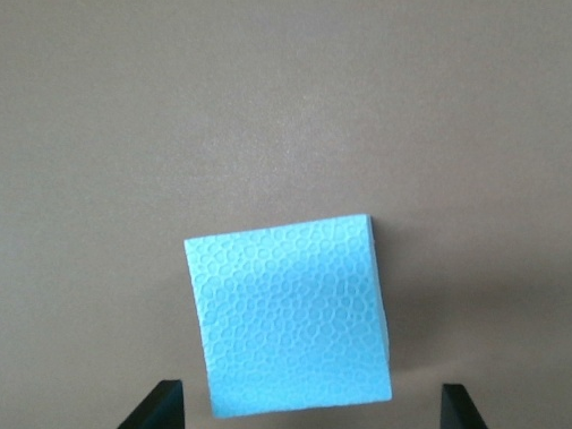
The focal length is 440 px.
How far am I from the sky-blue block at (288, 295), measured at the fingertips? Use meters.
My estimate: 0.045 meters.
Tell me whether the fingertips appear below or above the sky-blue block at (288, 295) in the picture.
The fingertips appear below the sky-blue block at (288, 295) in the picture.
